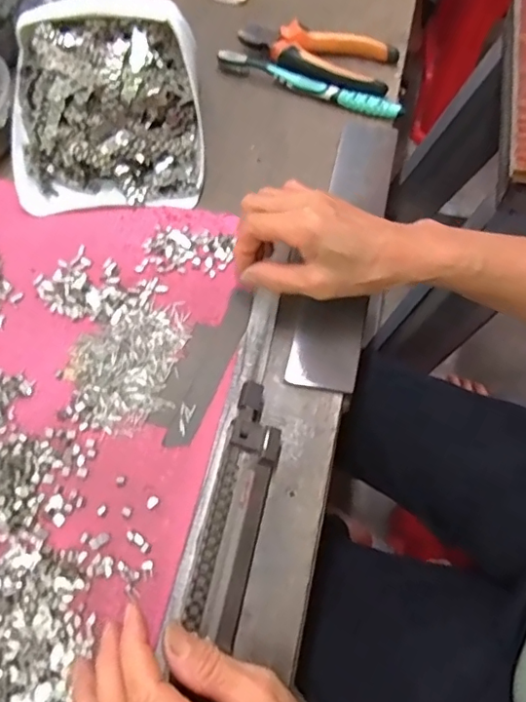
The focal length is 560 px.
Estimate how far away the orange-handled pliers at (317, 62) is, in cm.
53.2
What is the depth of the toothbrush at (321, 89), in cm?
52.1
